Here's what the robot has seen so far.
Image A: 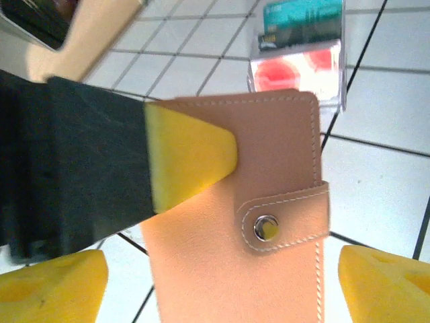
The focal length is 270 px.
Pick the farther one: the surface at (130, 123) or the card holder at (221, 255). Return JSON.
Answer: {"estimate": "card holder at (221, 255)"}
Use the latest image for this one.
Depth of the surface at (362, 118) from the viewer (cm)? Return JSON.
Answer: {"estimate_cm": 28.0}
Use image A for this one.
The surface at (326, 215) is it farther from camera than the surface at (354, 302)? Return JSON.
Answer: {"estimate": true}
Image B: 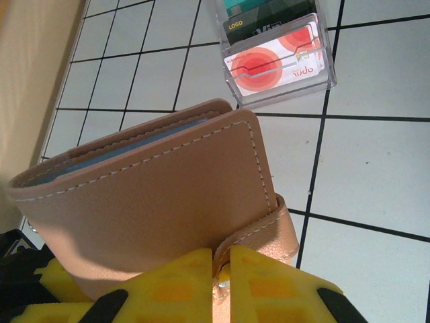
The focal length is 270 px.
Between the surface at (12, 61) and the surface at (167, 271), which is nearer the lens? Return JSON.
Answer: {"estimate": "surface at (167, 271)"}
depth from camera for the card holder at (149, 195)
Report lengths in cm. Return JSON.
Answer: {"estimate_cm": 7.4}
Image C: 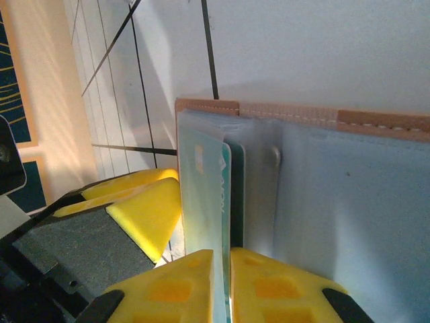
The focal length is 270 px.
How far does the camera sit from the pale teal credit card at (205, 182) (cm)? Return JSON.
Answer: {"estimate_cm": 10.0}
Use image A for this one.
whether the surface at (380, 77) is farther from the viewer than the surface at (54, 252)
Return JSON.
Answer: {"estimate": true}
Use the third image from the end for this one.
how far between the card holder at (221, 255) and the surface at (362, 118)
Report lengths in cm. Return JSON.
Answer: {"estimate_cm": 24.8}
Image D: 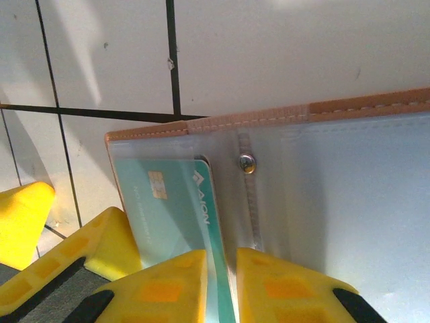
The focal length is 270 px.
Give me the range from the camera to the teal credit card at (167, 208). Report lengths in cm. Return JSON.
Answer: {"estimate_cm": 10.4}
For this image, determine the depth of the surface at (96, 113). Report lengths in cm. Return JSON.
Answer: {"estimate_cm": 13.8}
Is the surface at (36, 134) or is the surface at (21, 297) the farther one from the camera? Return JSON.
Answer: {"estimate": "surface at (36, 134)"}
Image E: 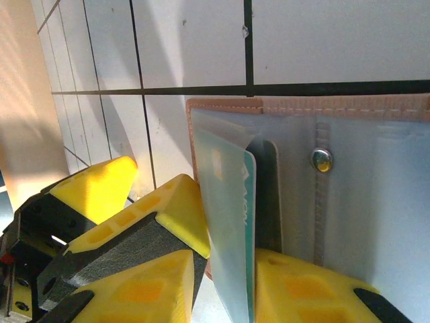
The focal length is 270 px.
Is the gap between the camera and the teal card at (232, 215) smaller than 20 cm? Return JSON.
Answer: {"estimate": true}
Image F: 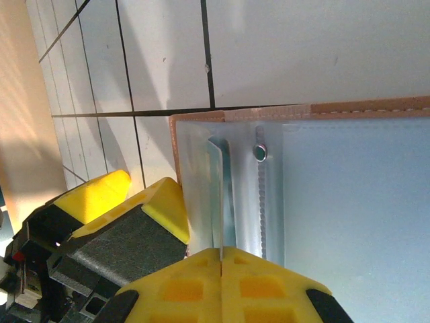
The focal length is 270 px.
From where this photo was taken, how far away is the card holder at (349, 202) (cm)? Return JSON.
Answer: {"estimate_cm": 8.0}
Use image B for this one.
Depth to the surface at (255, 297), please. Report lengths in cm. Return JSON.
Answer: {"estimate_cm": 6.1}
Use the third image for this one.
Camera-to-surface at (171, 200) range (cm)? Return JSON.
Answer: {"estimate_cm": 13.7}
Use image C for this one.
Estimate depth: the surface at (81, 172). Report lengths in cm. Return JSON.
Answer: {"estimate_cm": 62.4}
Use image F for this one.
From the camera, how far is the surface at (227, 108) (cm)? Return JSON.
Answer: {"estimate_cm": 12.3}
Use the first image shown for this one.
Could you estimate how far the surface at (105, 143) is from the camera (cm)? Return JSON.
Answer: {"estimate_cm": 8.4}
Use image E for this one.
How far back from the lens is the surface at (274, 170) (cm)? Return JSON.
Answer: {"estimate_cm": 8.4}
